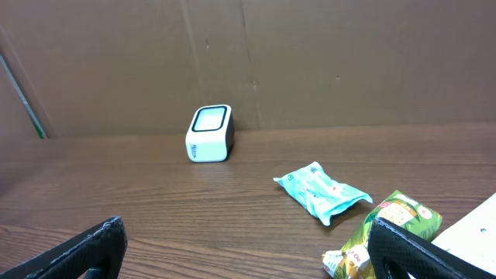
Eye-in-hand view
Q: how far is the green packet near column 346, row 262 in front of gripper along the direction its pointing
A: approximately 93 mm
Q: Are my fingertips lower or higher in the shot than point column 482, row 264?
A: higher
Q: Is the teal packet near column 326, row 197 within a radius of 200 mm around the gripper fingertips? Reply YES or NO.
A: NO
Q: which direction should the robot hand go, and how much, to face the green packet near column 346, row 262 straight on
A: right 94 mm, down 131 mm
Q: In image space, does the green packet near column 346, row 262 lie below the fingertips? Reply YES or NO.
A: YES
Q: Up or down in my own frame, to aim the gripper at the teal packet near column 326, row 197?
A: down
